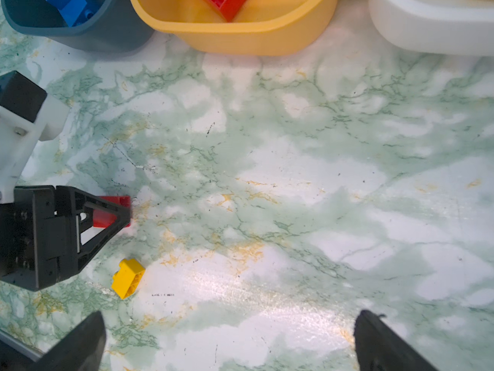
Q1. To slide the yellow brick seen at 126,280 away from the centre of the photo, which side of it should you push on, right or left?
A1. Right

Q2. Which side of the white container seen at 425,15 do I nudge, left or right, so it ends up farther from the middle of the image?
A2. Left

